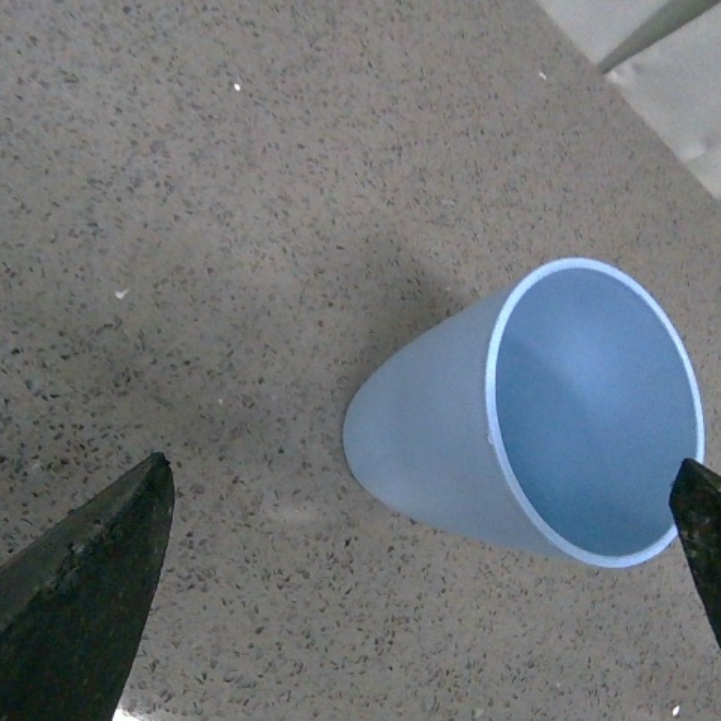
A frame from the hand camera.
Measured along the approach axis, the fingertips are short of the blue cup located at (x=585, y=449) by 7.4 cm.
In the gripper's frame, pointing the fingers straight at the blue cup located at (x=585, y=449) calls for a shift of 6.1 cm right and 5.1 cm down.
